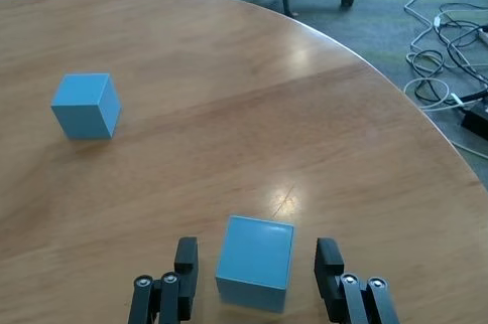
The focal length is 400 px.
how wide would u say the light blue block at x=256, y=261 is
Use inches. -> 1.2 in
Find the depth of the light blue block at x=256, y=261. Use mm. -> 165 mm
